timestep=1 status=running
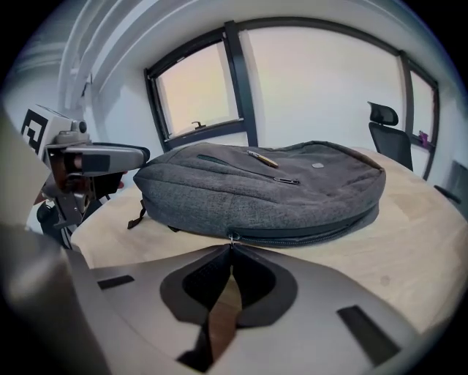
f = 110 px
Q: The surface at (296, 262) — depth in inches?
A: 2.4
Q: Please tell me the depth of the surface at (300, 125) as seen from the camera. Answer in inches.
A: 27.0
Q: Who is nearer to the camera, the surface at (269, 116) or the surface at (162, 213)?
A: surface at (162, 213)
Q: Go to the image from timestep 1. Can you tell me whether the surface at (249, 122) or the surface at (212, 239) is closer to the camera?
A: surface at (212, 239)
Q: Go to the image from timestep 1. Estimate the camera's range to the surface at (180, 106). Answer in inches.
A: 32.9
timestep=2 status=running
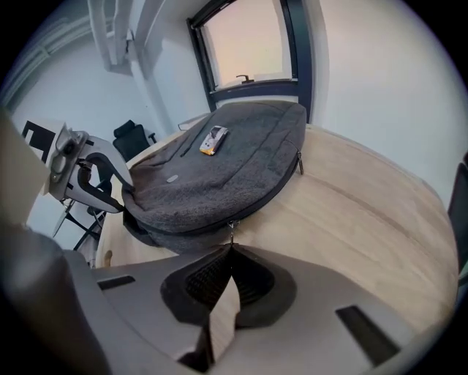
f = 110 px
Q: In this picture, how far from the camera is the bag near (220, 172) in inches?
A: 6.7
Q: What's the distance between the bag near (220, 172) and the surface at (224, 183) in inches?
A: 1.0
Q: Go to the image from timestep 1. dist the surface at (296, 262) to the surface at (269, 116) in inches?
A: 36.4
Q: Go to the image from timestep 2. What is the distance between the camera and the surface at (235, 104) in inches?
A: 10.2
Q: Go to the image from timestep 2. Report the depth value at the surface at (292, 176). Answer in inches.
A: 7.3
